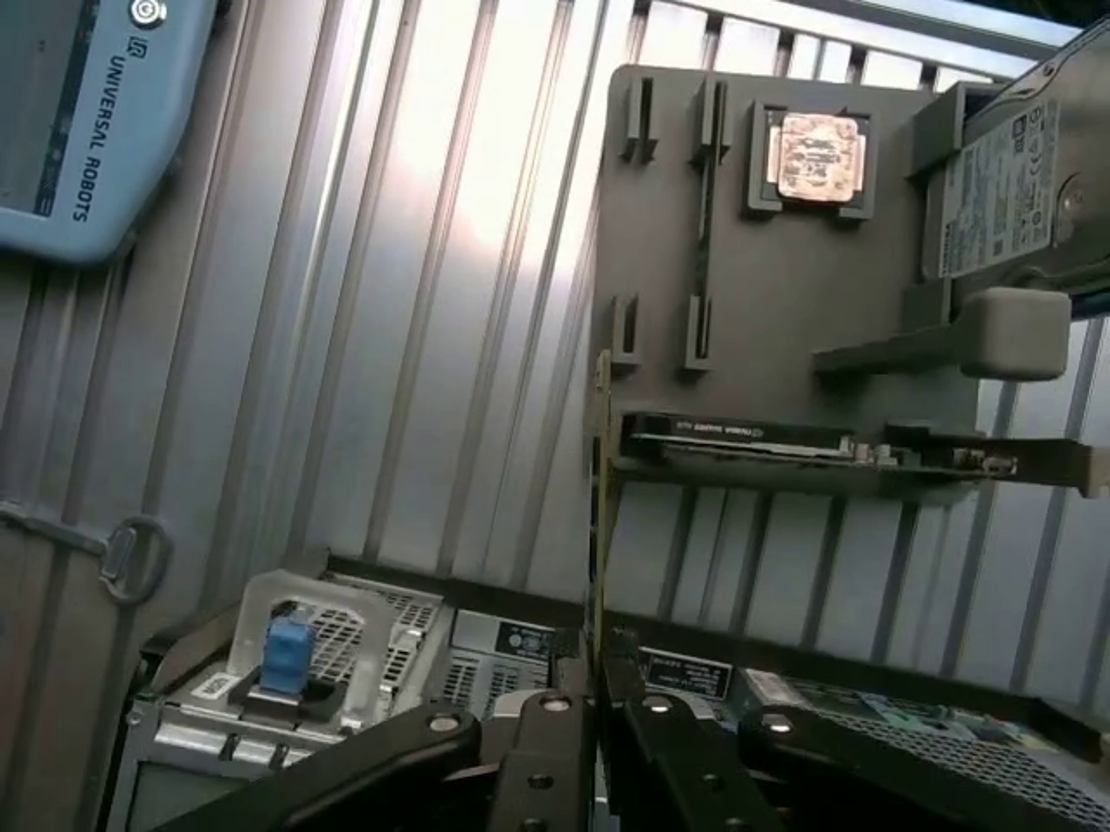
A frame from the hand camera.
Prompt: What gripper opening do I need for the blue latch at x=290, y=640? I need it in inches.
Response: 0.5 in

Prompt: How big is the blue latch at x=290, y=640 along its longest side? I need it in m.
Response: 0.021 m

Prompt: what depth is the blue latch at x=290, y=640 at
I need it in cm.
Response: 19.7 cm

